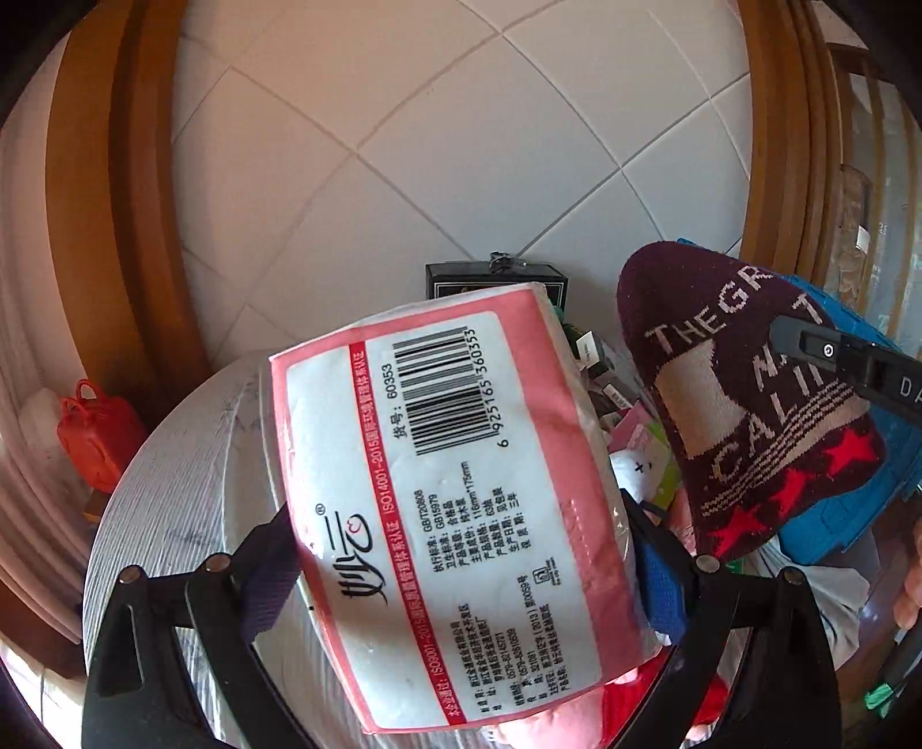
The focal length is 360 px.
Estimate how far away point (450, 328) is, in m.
0.10
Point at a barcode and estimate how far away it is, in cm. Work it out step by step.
Pixel: (439, 383)
Edge pixels: (428, 334), (457, 445)
Size in pixels = sqrt((457 - 428)^2 + (445 - 334)^2) = 115 px
True size: about 3.1 cm
Depth = focal length * true size / size in pixels = 360 * 3.1 / 115 = 9.7 cm
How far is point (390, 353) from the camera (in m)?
0.10
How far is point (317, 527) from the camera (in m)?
0.08
